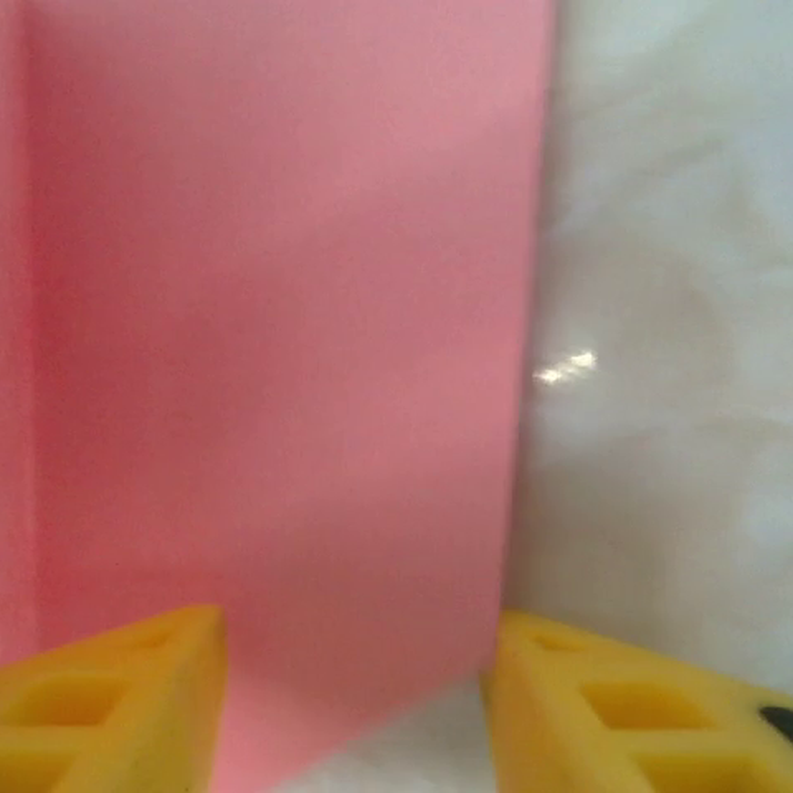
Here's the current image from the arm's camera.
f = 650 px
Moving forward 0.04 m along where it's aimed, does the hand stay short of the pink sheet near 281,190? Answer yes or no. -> no
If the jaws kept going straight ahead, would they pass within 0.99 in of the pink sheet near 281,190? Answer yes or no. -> no
